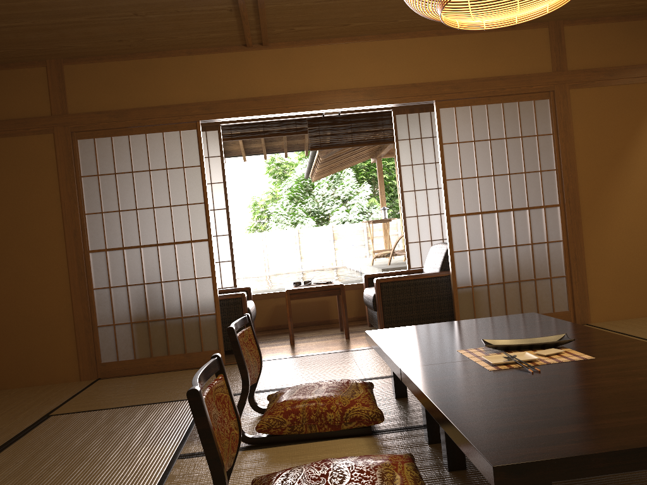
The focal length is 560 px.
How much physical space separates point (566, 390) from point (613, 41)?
157 inches

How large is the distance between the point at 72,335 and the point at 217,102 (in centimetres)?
214

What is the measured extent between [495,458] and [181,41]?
3891 mm

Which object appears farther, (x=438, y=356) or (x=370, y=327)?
(x=370, y=327)

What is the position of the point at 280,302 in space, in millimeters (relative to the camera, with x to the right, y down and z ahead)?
(-474, 532, 6139)

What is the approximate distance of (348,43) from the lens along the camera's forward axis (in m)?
4.48

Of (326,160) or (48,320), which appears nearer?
(48,320)

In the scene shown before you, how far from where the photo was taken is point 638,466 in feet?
4.06

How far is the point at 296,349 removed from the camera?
189 inches

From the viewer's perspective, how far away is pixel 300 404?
2.56 meters

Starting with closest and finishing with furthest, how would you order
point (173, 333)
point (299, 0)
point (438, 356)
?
point (438, 356) < point (299, 0) < point (173, 333)

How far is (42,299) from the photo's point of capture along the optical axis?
14.2 ft

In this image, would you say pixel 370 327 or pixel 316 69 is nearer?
pixel 316 69

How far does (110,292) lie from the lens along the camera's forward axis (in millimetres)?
4399

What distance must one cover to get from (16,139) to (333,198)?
42.9 ft

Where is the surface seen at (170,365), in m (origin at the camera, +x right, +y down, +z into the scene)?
(-1.21, 0.88, 4.43)

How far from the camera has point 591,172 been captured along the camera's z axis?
4.62 m

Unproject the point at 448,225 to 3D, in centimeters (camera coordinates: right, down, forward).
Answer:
(102, -23, 456)

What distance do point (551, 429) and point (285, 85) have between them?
3634 mm

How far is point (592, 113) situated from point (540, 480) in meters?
4.15

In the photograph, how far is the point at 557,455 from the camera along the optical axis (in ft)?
4.07

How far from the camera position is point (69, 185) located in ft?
14.2

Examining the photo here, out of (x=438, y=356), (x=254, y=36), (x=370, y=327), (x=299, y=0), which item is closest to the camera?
(x=438, y=356)
